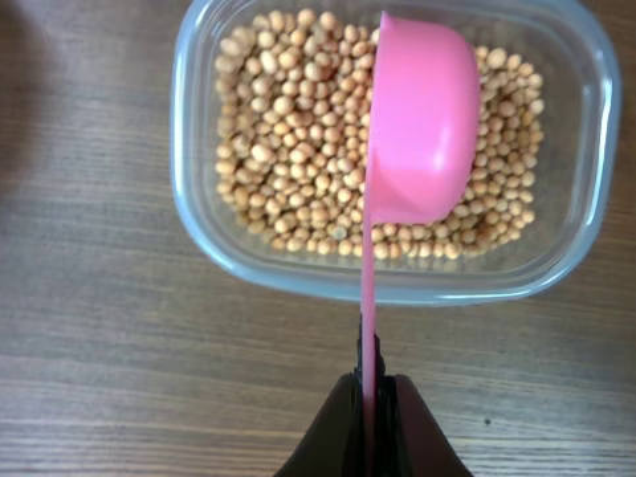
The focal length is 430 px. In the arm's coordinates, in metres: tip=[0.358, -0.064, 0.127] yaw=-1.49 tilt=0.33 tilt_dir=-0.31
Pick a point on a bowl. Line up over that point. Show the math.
Bowl: pixel (549, 31)
Where the gripper would land: (374, 395)
Offset right in the picture: about 0.074 m
Offset up in the picture: about 0.104 m
Picture right, in the arm's axes = (cos(yaw), sin(yaw)) = (cos(-1.49), sin(-1.49)) = (0.081, -0.997)
Picture up, in the arm's axes = (-sin(yaw), cos(yaw)) = (0.997, 0.081)
Move = offset right * picture right + offset up * picture up = 0.074 * (0.081, -0.997) + 0.104 * (0.997, 0.081) = (0.110, -0.065) m
Target = tip + move = (0.358, -0.064) + (0.110, -0.065) = (0.468, -0.129) m
Distance to move = sqrt(0.110^2 + (-0.065)^2) = 0.128 m
Lined up before the move (within 0.02 m)? 0.128 >= 0.02, so no
